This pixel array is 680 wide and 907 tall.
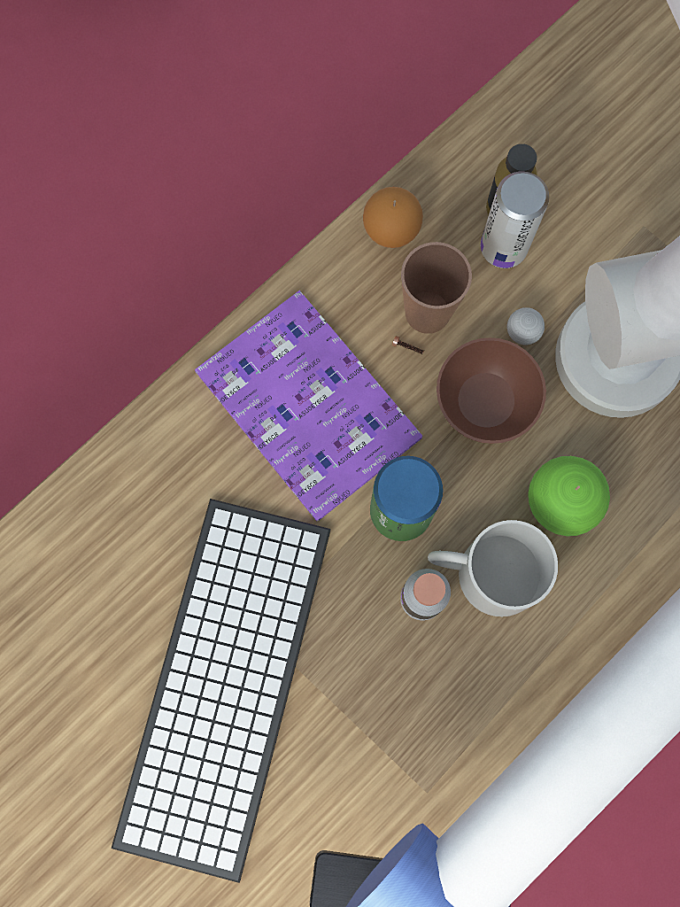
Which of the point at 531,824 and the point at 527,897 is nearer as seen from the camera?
the point at 531,824

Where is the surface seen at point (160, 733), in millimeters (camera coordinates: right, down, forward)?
(-178, 278, 1128)

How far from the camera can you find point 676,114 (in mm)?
1297

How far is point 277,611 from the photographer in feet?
3.79

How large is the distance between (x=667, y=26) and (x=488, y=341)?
460mm

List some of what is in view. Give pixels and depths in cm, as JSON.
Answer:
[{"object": "can", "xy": [405, 498], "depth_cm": 107.3}, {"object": "mug", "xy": [504, 568], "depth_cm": 117.7}]

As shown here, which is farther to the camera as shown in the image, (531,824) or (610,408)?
(610,408)

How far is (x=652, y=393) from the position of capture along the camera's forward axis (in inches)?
46.73

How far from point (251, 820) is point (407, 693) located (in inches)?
7.80

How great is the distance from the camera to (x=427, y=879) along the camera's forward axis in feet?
2.33

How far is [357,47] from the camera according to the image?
2257mm

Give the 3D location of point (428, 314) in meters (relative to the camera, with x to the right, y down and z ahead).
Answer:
(0.091, -0.141, 1.157)

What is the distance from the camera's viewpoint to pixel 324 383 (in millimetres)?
1215

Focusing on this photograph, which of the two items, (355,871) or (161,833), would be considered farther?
(161,833)

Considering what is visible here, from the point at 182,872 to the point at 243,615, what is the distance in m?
0.26

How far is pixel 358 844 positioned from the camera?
44.20 inches

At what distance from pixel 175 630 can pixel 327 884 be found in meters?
0.36

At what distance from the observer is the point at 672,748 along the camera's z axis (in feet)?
6.45
